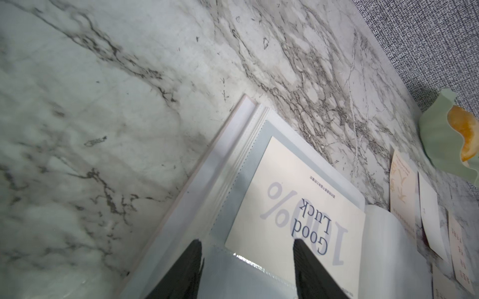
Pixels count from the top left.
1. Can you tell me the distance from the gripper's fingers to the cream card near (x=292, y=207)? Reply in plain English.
Distance from the fingertips to the cream card near (x=292, y=207): 2.5 in.
